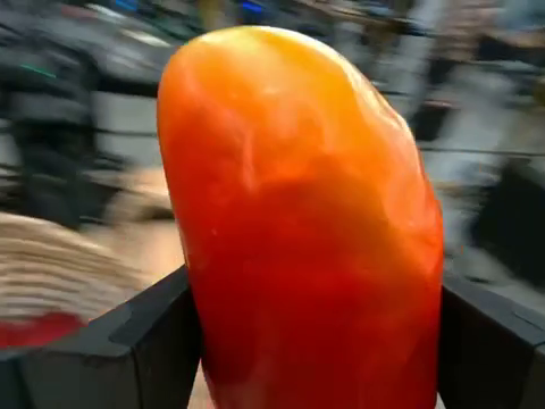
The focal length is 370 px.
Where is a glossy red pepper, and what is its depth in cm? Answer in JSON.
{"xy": [308, 210], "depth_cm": 6.6}
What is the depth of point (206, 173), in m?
0.07
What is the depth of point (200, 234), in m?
0.07
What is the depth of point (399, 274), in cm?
7.0
